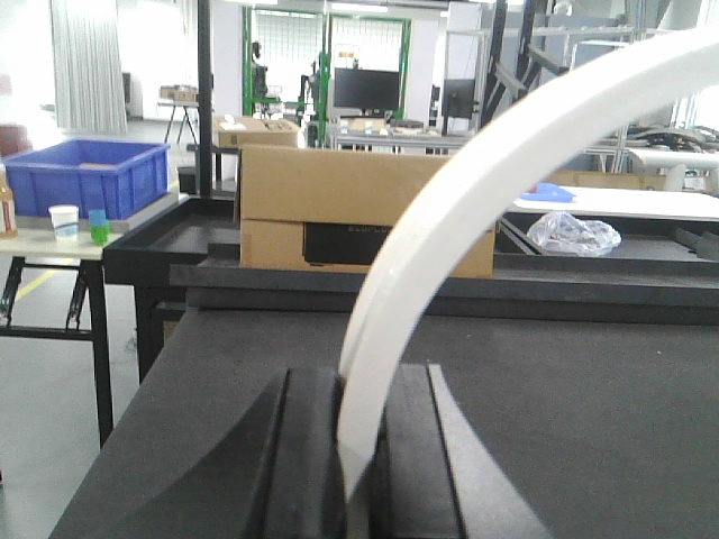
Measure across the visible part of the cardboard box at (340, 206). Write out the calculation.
Actual span ≈ 21.6 cm
Opposite edges: (337, 270), (343, 151)
Span in the image = √((343 - 337)² + (270 - 151)²) = 119 px
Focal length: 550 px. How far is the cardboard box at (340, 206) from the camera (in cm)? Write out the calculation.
Distance from the camera = focal length · actual span / span in the image = 550 · 21.6 / 119 = 99.8 cm
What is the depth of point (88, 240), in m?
1.47
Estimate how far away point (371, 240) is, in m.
1.01
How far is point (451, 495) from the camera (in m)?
0.07
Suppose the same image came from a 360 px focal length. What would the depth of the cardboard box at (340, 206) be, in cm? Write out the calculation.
Distance from the camera = focal length · actual span / span in the image = 360 · 21.6 / 119 = 65.3 cm
